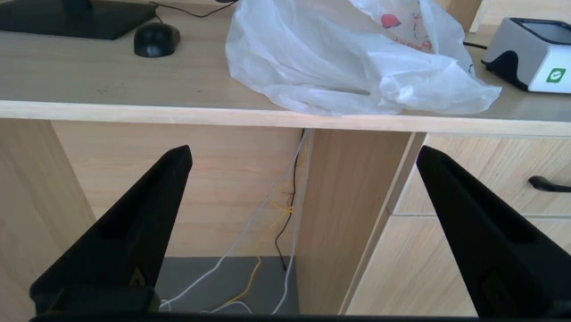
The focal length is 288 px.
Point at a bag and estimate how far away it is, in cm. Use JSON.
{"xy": [347, 54], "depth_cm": 23.7}
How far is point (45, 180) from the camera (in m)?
0.778
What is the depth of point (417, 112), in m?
0.300
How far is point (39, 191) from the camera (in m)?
0.766
